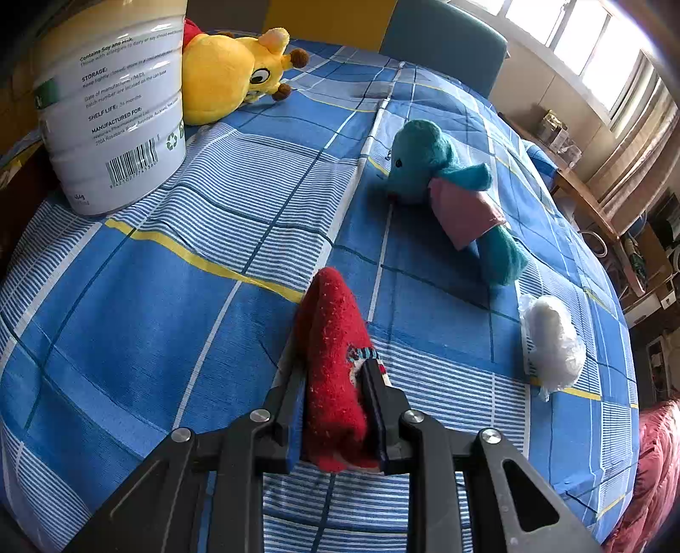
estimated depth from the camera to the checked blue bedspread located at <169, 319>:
117 millimeters.
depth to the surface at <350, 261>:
164 millimeters.
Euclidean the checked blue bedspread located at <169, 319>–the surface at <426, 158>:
203 millimeters.
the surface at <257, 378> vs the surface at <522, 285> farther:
The surface at <522, 285>.
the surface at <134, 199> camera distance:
145 millimeters.
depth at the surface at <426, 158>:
171 millimeters.
